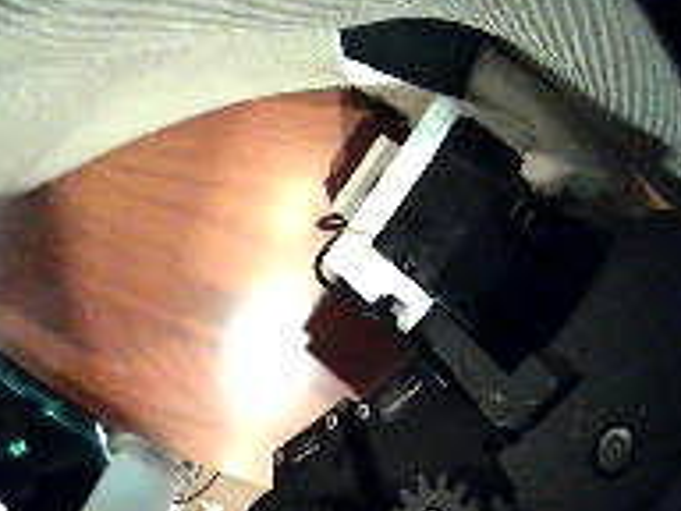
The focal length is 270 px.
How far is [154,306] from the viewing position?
7.9cm

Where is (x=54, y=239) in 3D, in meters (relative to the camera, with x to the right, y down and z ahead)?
(-0.108, -0.010, 0.064)

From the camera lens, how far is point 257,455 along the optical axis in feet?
0.388

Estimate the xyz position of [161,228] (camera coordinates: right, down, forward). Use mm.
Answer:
(-54, -10, 69)

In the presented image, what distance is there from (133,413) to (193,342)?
0.279 ft

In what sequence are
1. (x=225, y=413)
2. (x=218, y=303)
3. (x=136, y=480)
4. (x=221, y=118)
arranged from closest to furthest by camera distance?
1. (x=221, y=118)
2. (x=218, y=303)
3. (x=225, y=413)
4. (x=136, y=480)

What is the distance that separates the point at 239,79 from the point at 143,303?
0.268ft

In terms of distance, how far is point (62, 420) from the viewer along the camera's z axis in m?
0.194

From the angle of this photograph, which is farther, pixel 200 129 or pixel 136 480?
pixel 136 480

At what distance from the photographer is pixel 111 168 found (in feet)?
0.197

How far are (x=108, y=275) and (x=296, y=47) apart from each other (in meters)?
0.097

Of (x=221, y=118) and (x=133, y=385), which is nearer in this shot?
(x=221, y=118)

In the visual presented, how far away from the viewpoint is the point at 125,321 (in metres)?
0.081

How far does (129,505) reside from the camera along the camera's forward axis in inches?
5.63

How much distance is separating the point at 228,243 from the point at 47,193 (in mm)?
76

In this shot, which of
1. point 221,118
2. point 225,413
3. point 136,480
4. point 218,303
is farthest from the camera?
point 136,480

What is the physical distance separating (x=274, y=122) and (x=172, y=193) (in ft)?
0.117

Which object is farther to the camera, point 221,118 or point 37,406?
point 37,406

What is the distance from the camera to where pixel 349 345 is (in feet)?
0.298

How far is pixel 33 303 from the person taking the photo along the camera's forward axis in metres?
0.073

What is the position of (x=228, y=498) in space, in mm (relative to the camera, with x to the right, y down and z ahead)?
(-664, 1796, 1366)

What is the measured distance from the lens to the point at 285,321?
85mm

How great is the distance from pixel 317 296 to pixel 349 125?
0.160 ft
